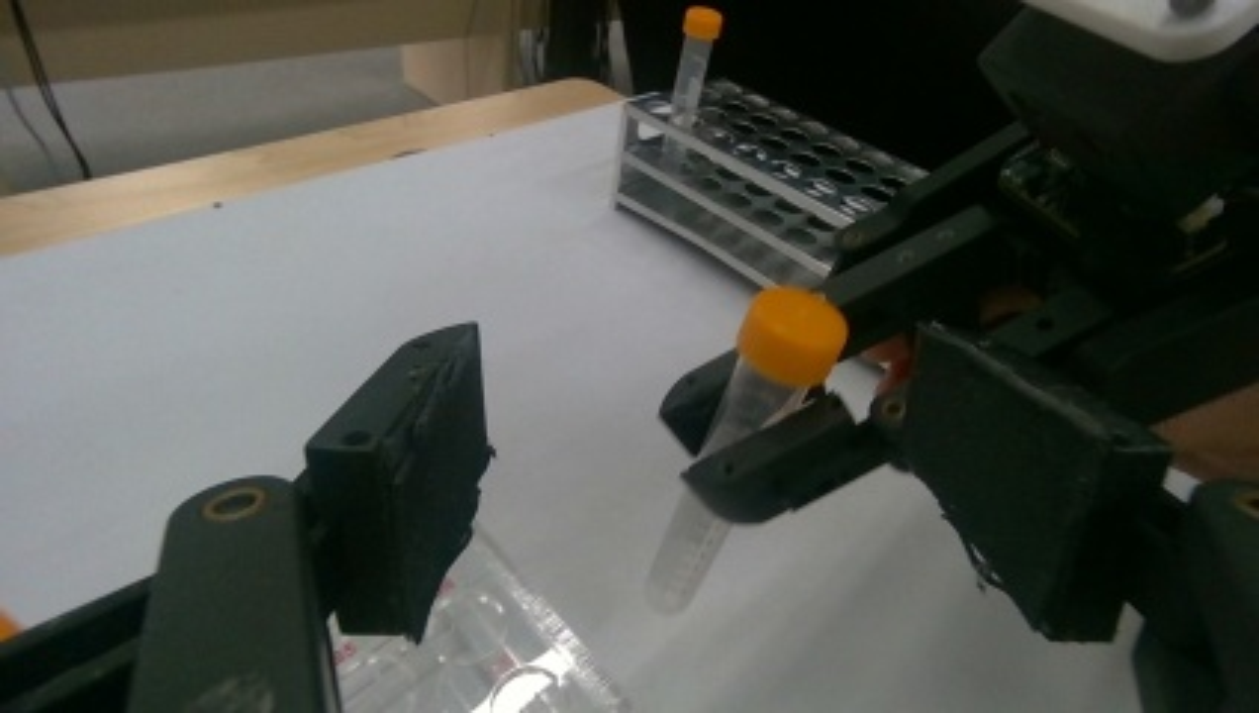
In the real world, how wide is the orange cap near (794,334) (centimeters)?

Around 2.0 centimeters across.

